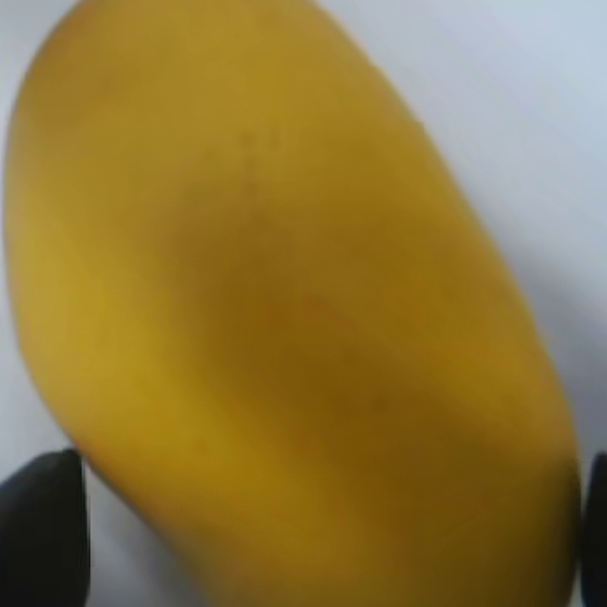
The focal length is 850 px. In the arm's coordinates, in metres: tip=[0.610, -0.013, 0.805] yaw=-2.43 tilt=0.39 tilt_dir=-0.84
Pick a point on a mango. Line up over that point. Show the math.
Mango: pixel (280, 369)
Spot straight below the gripper: (329, 509)
Error right in the image ≈ -0.007 m
Error up in the image ≈ 0.021 m
Image right, in the arm's axes = (cos(yaw), sin(yaw)) = (cos(-2.43), sin(-2.43)) = (-0.757, -0.653)
Image up, in the arm's axes = (-sin(yaw), cos(yaw)) = (0.653, -0.757)
Move = error right · image right + error up · image up = -0.007 · (-0.757, -0.653) + 0.021 · (0.653, -0.757) = (0.019, -0.011) m
New position = tip + move = (0.610, -0.013) + (0.019, -0.011) = (0.629, -0.024) m
Length of the move = √(0.019² + (-0.011)²) = 0.022 m
Lined up before the move (within 0.02 m)? 0.022 ≥ 0.02, so no
